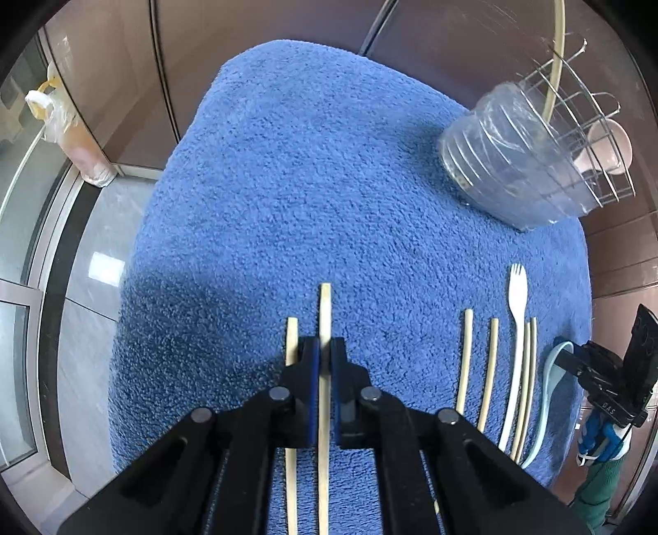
Query: Depth estimate for the point at 457,270, please.
Result: 15.7 cm
Query: Depth estimate for the white fork at 516,313, please.
Result: 16.3 cm
Query: Depth estimate for the blue towel at 309,184, please.
Result: 13.8 cm
Query: Depth estimate for the point at 428,217, please.
Result: 15.7 cm
Query: Depth estimate for the point at 486,431, please.
Result: 14.3 cm
Query: Depth estimate for the point at 267,222, please.
Result: 12.7 cm
Query: Along the viewing direction, how far away is the point at 277,440?
Result: 6.6 cm
